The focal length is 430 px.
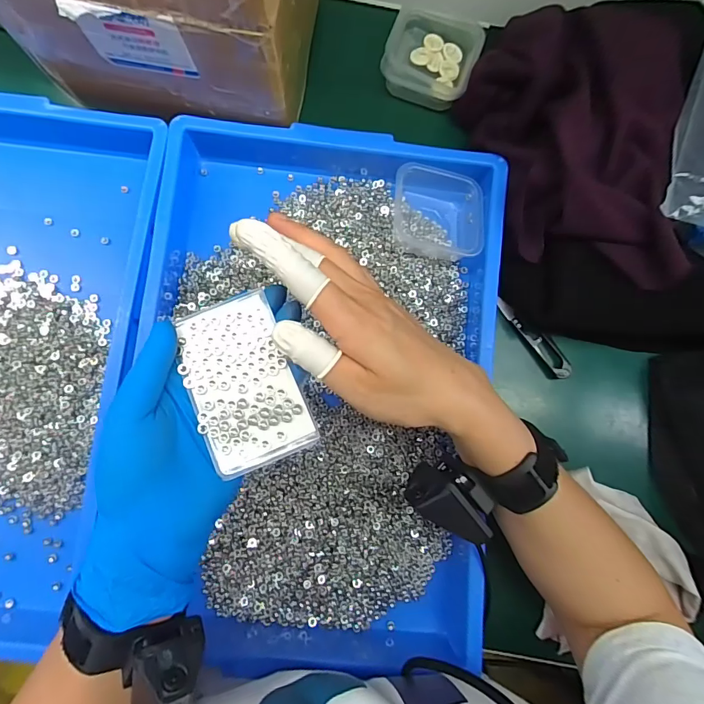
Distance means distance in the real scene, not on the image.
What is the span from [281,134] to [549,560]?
0.39 meters

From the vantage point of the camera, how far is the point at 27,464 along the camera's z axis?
0.35 metres

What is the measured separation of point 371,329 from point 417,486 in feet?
0.39

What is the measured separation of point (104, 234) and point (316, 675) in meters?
0.39

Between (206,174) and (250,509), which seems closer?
(250,509)

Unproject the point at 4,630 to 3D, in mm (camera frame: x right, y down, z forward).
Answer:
(-274, 219, 335)

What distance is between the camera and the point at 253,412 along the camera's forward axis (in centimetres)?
24.2

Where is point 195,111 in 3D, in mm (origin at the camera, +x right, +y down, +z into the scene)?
(-135, -207, 366)

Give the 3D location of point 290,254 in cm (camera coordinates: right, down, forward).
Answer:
(-3.1, -4.9, 21.5)

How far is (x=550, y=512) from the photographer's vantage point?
0.913 feet

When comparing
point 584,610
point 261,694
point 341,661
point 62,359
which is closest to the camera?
point 261,694

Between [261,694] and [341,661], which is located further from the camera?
[341,661]

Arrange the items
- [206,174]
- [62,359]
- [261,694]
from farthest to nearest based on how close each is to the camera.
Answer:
[206,174], [62,359], [261,694]

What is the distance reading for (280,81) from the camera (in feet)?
1.06

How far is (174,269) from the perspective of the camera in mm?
381

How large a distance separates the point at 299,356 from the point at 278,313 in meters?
0.04

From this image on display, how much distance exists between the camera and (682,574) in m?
0.35

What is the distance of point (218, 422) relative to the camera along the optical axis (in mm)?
239

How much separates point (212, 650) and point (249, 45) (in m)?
0.43

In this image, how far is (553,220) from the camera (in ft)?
1.14

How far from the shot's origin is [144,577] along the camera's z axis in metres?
0.22

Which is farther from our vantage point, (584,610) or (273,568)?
(273,568)

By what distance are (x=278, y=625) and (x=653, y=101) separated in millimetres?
517
